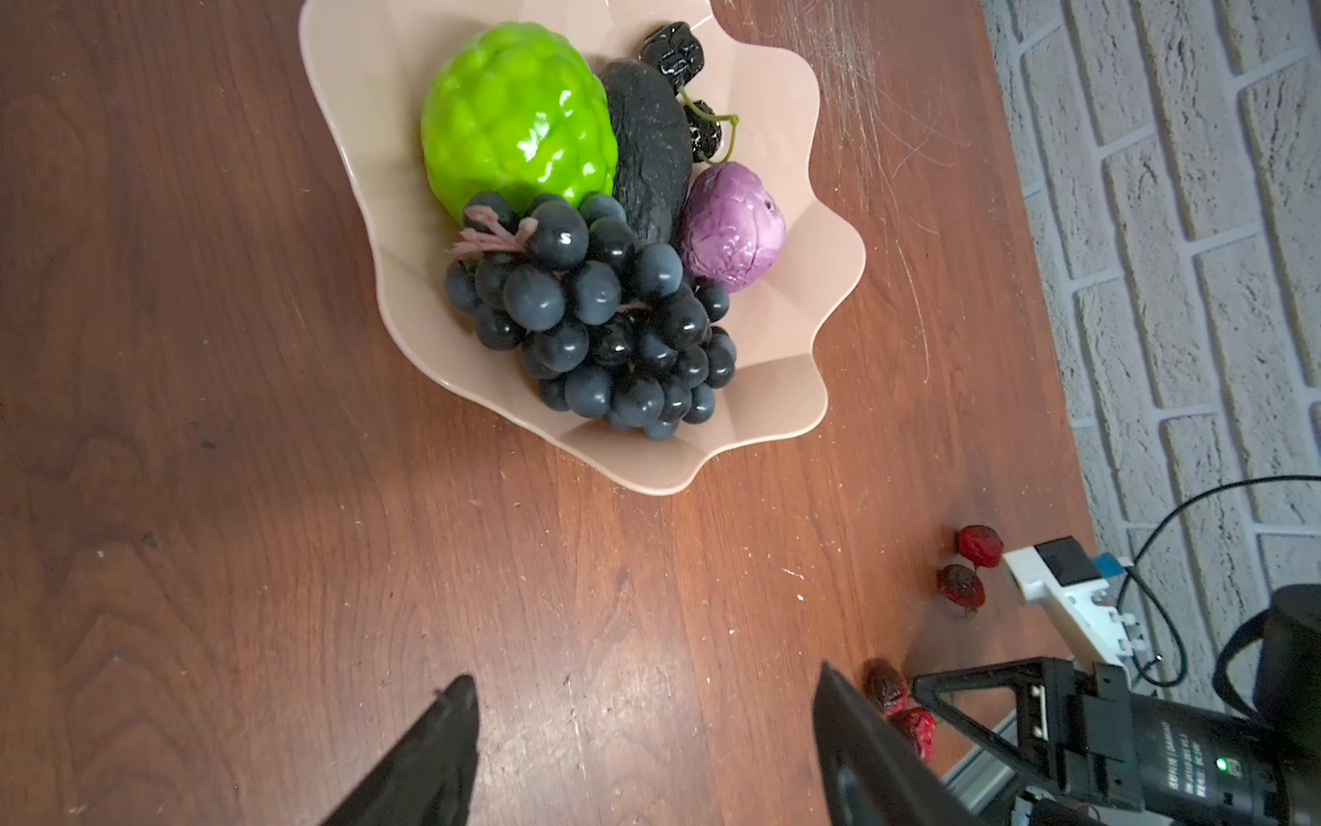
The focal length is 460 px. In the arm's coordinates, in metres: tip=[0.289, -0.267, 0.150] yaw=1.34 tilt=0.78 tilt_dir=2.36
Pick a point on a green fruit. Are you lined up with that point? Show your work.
Green fruit: at (516, 115)
Where the gripper would land if lowered vertically: (508, 595)
Gap right in the image ≈ -0.022 m
Gap up in the image ≈ 0.159 m
Image right, in the arm's axes = (cos(yaw), sin(yaw)) = (cos(1.34), sin(1.34)) = (0.229, 0.973)
Image up, in the arm's axes = (-sin(yaw), cos(yaw)) = (-0.973, 0.229)
Move = gap right × image right + gap up × image up = -0.022 × (0.229, 0.973) + 0.159 × (-0.973, 0.229) = (-0.160, 0.015) m
New position = tip + move = (0.289, -0.267) + (-0.160, 0.015) = (0.129, -0.252) m
Length of the move = √((-0.160)² + 0.015²) = 0.161 m
Lined up (within 0.02 m)? 0.161 ≥ 0.02, so no
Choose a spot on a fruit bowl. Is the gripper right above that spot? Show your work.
Fruit bowl: at (373, 47)
Where the gripper would land if lowered vertically: (508, 595)
Gap right in the image ≈ -0.067 m
Gap up in the image ≈ 0.187 m
Image right, in the arm's axes = (cos(yaw), sin(yaw)) = (cos(1.34), sin(1.34)) = (0.229, 0.973)
Image up, in the arm's axes = (-sin(yaw), cos(yaw)) = (-0.973, 0.229)
Move = gap right × image right + gap up × image up = -0.067 × (0.229, 0.973) + 0.187 × (-0.973, 0.229) = (-0.197, -0.022) m
New position = tip + move = (0.289, -0.267) + (-0.197, -0.022) = (0.092, -0.289) m
Length of the move = √((-0.197)² + (-0.022)²) = 0.198 m
Lined up (within 0.02 m)? 0.198 ≥ 0.02, so no
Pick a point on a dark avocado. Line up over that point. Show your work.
Dark avocado: at (649, 122)
Where the gripper would land if lowered vertically: (508, 595)
Gap right in the image ≈ 0.039 m
Gap up in the image ≈ 0.199 m
Image right, in the arm's axes = (cos(yaw), sin(yaw)) = (cos(1.34), sin(1.34)) = (0.229, 0.973)
Image up, in the arm's axes = (-sin(yaw), cos(yaw)) = (-0.973, 0.229)
Move = gap right × image right + gap up × image up = 0.039 × (0.229, 0.973) + 0.199 × (-0.973, 0.229) = (-0.185, 0.084) m
New position = tip + move = (0.289, -0.267) + (-0.185, 0.084) = (0.104, -0.183) m
Length of the move = √((-0.185)² + 0.084²) = 0.203 m
Lined up to begin with (within 0.02 m)? 0.203 ≥ 0.02, so no
